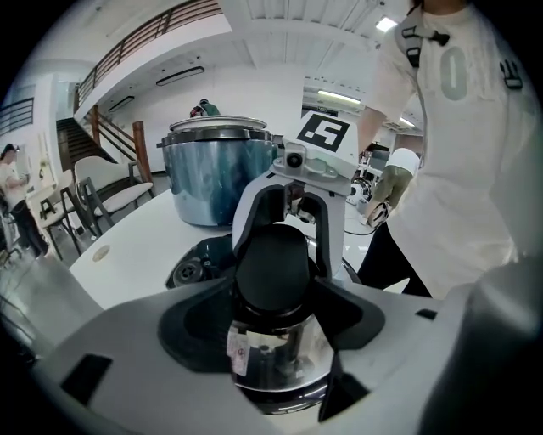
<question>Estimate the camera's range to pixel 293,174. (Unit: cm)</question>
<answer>14.9</answer>
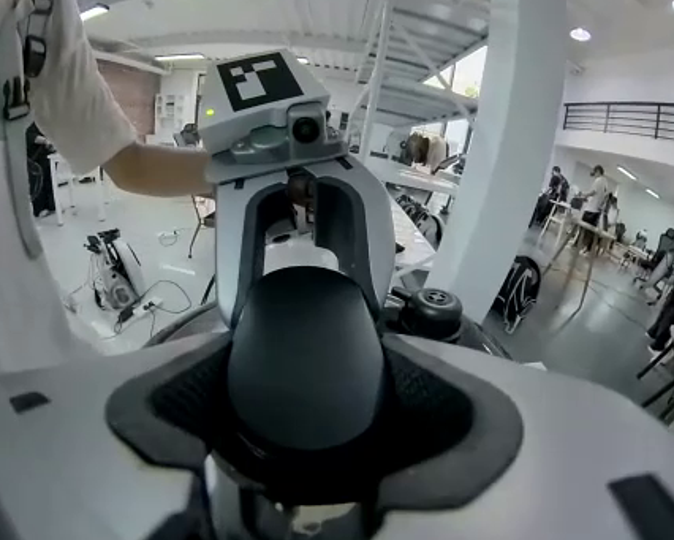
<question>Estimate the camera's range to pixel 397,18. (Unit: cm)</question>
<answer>81.4</answer>
